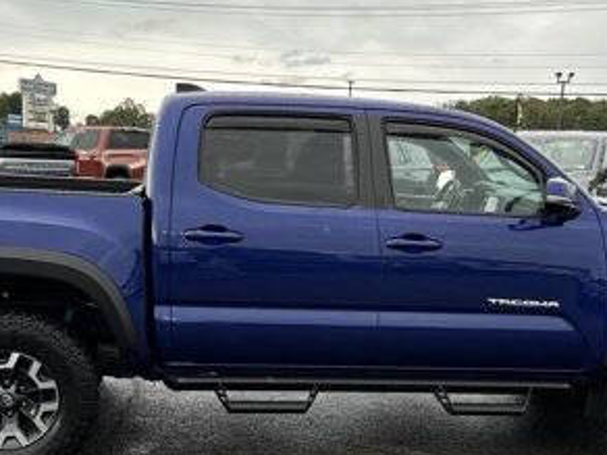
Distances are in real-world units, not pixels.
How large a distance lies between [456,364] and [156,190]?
1680 millimetres

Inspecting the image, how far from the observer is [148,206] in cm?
440

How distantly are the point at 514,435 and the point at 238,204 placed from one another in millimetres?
2260

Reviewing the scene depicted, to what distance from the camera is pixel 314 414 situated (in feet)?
18.6

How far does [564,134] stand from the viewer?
1414cm

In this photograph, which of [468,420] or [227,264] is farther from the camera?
[468,420]

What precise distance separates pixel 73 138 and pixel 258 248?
57.3ft

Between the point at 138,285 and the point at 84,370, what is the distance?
1.60ft

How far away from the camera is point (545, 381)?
15.2 ft

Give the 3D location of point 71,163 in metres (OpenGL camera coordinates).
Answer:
(-3.41, 0.94, -13.68)

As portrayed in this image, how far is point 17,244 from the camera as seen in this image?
14.0 feet

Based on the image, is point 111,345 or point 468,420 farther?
point 468,420

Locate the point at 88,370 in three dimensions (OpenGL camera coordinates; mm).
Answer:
(-1022, -683, -4379)

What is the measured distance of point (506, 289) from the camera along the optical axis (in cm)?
445

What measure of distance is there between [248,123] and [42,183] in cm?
137

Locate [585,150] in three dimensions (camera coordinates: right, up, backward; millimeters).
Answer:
(4216, 1146, -13838)

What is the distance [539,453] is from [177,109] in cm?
269

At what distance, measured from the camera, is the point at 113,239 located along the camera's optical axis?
4.31 metres

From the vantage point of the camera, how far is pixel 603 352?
178 inches

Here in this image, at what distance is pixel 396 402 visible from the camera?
19.7ft
